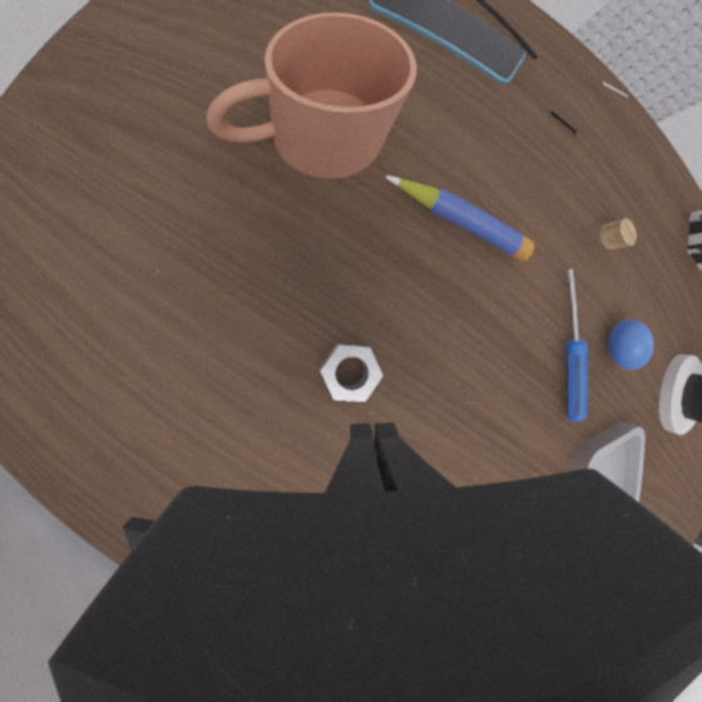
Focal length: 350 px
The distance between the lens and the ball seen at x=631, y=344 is 219 millimetres.
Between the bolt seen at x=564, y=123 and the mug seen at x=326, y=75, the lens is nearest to the mug.
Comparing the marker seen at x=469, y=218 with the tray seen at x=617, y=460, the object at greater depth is the tray.
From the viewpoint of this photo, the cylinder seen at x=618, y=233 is 225 millimetres away.
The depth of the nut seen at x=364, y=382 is 212 millimetres.
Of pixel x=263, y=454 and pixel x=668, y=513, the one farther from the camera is pixel x=668, y=513.
